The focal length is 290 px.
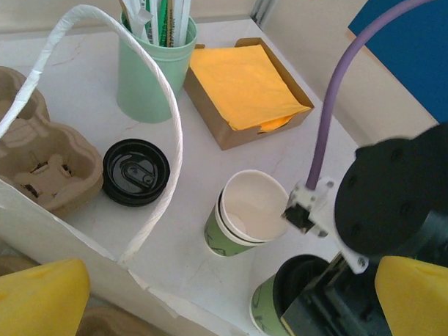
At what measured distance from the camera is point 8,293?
71 millimetres

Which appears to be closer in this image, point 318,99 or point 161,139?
point 161,139

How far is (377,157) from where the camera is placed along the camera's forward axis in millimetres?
137

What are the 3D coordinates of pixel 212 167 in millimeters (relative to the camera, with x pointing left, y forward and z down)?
(20, 488, -2)

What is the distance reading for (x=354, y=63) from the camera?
26.04 inches

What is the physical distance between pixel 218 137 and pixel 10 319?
0.455 meters

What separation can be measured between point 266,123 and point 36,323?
47.8 cm

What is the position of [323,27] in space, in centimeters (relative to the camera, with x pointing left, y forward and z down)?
(-24.3, 69.1, -34.0)

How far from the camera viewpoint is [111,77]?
1.681 ft

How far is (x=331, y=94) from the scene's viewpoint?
184 mm

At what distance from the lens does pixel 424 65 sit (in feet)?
1.817

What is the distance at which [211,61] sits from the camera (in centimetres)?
55.5

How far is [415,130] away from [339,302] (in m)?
0.556

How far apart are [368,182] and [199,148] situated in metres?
0.380

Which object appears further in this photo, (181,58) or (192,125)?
(192,125)

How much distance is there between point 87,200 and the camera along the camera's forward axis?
34.4 centimetres

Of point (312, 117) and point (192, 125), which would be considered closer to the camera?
point (192, 125)
